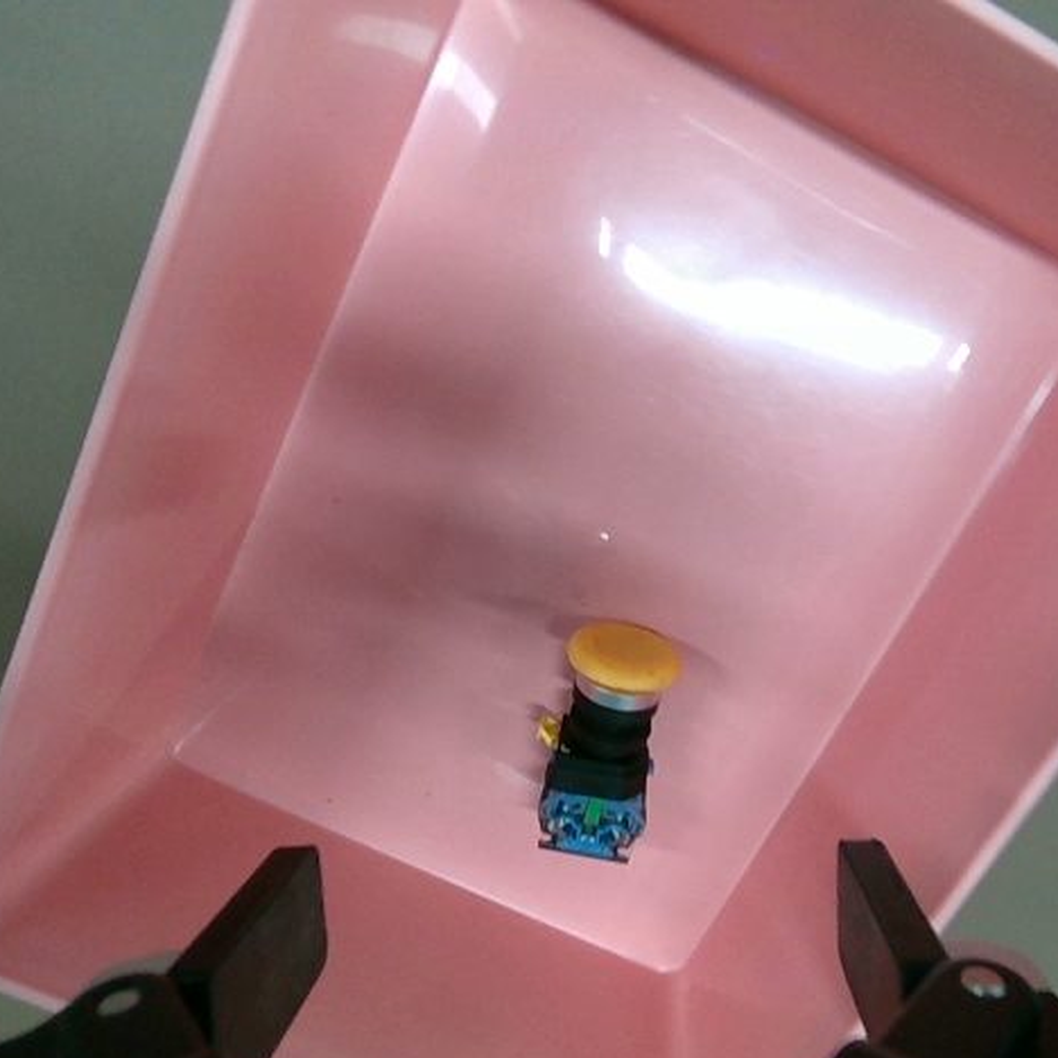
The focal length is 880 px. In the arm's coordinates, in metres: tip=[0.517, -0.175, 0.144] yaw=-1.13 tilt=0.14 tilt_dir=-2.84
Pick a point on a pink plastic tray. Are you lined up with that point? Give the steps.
Pink plastic tray: at (839, 344)
Spot straight below the gripper: (613, 609)
Offset right in the image: about 0.074 m
Offset up in the image: about 0.090 m
Image right, in the arm's axes = (cos(yaw), sin(yaw)) = (cos(-1.13), sin(-1.13)) = (0.427, -0.904)
Image up, in the arm's axes = (-sin(yaw), cos(yaw)) = (0.904, 0.427)
Move = offset right * image right + offset up * image up = 0.074 * (0.427, -0.904) + 0.090 * (0.904, 0.427) = (0.113, -0.028) m
Target = tip + move = (0.517, -0.175) + (0.113, -0.028) = (0.630, -0.203) m
Length of the move = sqrt(0.113^2 + (-0.028)^2) = 0.116 m
Lined up (within 0.02 m)? 0.116 >= 0.02, so no
